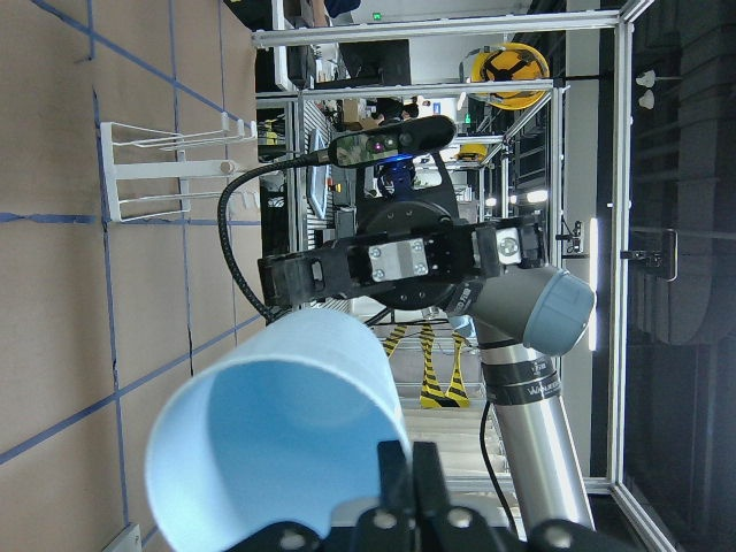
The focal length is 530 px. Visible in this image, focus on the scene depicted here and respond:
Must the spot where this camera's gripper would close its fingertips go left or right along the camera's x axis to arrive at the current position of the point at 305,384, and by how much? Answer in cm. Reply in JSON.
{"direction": "left", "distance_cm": 4.1}

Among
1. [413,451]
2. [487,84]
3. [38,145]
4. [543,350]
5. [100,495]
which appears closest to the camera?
[413,451]

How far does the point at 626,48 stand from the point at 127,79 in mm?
1100

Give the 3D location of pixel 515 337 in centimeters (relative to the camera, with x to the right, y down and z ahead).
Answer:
(12.7, 5.5, 47.2)

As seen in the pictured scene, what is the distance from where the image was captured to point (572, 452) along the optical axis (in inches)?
22.26

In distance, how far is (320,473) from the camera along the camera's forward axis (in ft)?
0.694

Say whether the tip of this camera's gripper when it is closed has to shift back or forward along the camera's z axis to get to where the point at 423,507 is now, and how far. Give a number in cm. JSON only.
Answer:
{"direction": "back", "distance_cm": 4.0}

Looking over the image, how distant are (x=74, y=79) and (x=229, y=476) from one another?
2.079 feet

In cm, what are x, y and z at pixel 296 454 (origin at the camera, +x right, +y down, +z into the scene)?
(-3.1, 7.3, 21.6)

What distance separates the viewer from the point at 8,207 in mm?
542

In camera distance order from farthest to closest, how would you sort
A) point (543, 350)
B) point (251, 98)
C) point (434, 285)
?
point (251, 98), point (543, 350), point (434, 285)

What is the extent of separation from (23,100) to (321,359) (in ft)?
1.900

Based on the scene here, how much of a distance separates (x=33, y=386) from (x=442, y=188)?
1.654 feet

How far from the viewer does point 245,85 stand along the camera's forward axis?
1.282 m

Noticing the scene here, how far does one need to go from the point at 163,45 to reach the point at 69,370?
1.810 ft

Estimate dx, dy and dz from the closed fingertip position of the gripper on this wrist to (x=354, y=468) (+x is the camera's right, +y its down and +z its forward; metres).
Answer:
(-0.019, 0.018, 0.051)

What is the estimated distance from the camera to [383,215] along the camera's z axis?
1.070 ft

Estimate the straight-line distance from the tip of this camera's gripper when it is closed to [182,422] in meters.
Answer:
0.076

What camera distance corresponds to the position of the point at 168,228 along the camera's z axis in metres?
0.889

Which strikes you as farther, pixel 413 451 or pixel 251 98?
pixel 251 98

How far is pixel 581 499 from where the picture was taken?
0.550m

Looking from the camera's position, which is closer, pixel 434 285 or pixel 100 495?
pixel 434 285

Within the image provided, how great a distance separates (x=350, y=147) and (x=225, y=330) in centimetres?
88.3

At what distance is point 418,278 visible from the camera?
0.301 m

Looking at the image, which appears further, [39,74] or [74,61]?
[74,61]

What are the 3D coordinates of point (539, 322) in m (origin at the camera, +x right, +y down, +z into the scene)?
(0.140, 0.039, 0.445)

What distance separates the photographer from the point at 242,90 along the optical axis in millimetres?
1263
